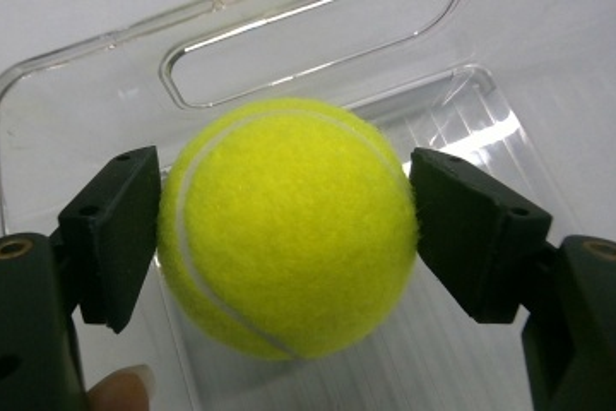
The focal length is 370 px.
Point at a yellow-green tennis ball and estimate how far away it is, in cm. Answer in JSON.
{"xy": [288, 218], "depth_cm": 8.3}
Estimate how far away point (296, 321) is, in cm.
8.7
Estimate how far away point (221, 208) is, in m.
0.087
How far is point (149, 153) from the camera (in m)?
0.100
